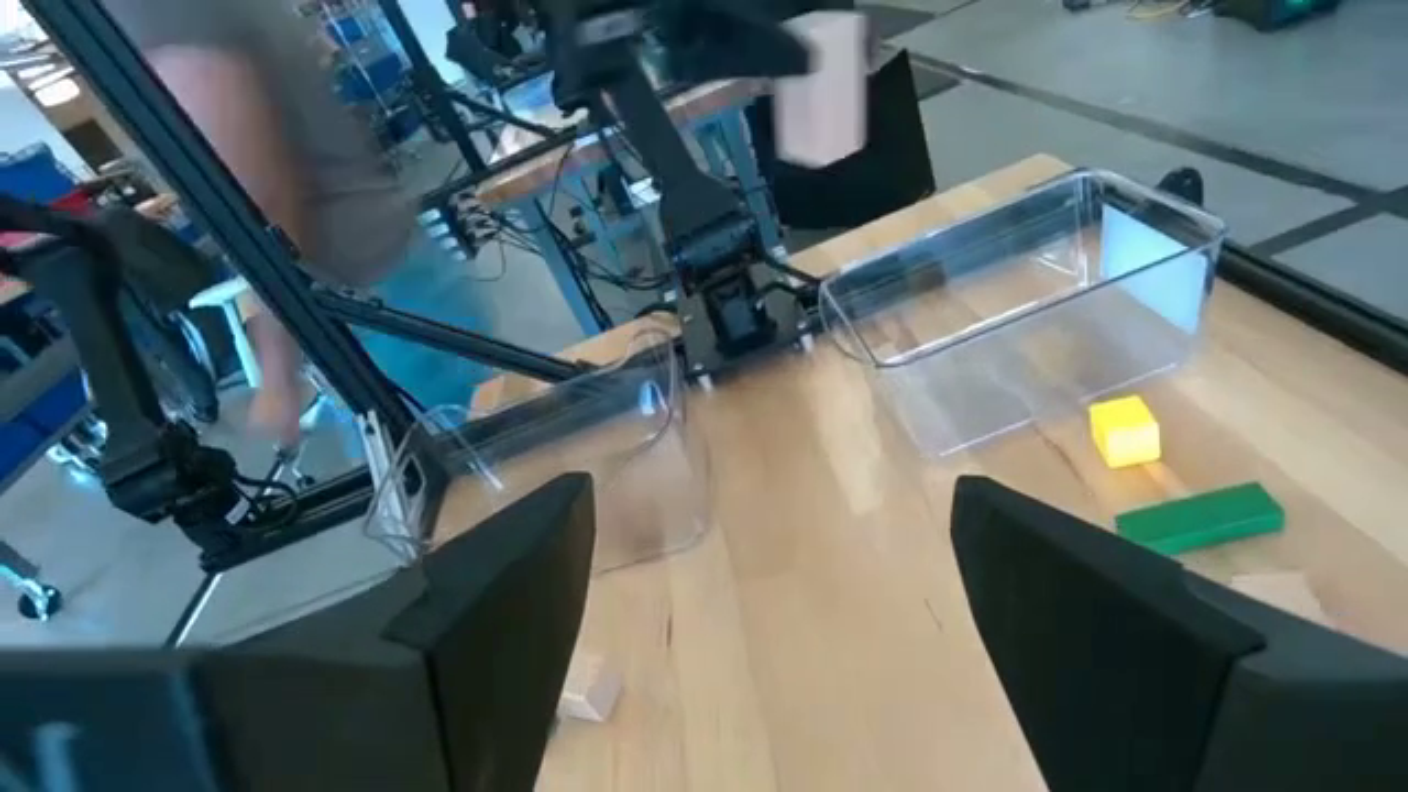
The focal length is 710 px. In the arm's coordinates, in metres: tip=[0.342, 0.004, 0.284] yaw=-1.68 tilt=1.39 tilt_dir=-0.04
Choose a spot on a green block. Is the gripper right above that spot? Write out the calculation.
Green block: pixel (1215, 518)
Where the gripper would land: below the picture
Gap right in the picture ≈ 0.179 m
Gap up in the picture ≈ 0.204 m
Picture right, in the arm's axes = (cos(yaw), sin(yaw)) = (cos(-1.68), sin(-1.68)) = (-0.109, -0.994)
Picture up, in the arm's axes = (-sin(yaw), cos(yaw)) = (0.994, -0.109)
Move = gap right · picture right + gap up · picture up = 0.179 · (-0.109, -0.994) + 0.204 · (0.994, -0.109) = (0.183, -0.200) m
Goal = tip + move = (0.342, 0.004) + (0.183, -0.200) = (0.525, -0.196) m
Length of the move = √(0.183² + (-0.200)²) = 0.271 m
Lined up (within 0.02 m)? 0.271 ≥ 0.02, so no
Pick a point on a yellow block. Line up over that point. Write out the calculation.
Yellow block: pixel (1123, 419)
Where the gripper would land: below the picture
Gap right in the picture ≈ 0.169 m
Gap up in the picture ≈ 0.282 m
Picture right, in the arm's axes = (cos(yaw), sin(yaw)) = (cos(-1.68), sin(-1.68)) = (-0.109, -0.994)
Picture up, in the arm's axes = (-sin(yaw), cos(yaw)) = (0.994, -0.109)
Move = gap right · picture right + gap up · picture up = 0.169 · (-0.109, -0.994) + 0.282 · (0.994, -0.109) = (0.262, -0.199) m
Goal = tip + move = (0.342, 0.004) + (0.262, -0.199) = (0.604, -0.195) m
Length of the move = √(0.262² + (-0.199)²) = 0.329 m
Lined up before moving (within 0.02 m)? 0.329 ≥ 0.02, so no
